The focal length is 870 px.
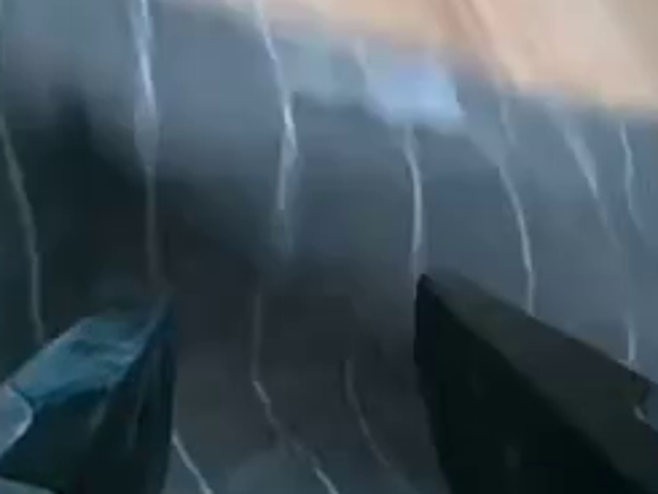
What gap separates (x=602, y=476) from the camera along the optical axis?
7.0 cm

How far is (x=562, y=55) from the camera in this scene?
0.400m

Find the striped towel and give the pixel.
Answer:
[439,205]

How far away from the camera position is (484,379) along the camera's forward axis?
0.089 meters

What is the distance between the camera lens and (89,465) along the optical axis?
0.208 feet

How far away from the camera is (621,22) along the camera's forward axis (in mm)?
396

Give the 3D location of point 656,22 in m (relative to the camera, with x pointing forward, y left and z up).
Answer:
(0.391, -0.141, 0.099)

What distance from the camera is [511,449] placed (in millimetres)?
85

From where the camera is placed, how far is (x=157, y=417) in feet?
0.304

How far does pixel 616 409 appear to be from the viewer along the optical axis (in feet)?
0.245

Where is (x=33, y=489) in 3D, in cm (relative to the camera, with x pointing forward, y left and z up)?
(5.7, 2.0, -1.6)
